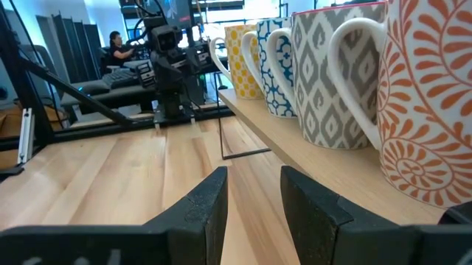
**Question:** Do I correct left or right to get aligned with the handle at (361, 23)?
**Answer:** Right

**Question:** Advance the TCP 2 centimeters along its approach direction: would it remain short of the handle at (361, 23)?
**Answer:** Yes

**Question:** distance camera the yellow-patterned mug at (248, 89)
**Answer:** 36.5 centimeters

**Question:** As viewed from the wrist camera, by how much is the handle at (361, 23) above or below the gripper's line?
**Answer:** Up: 6.8 centimeters

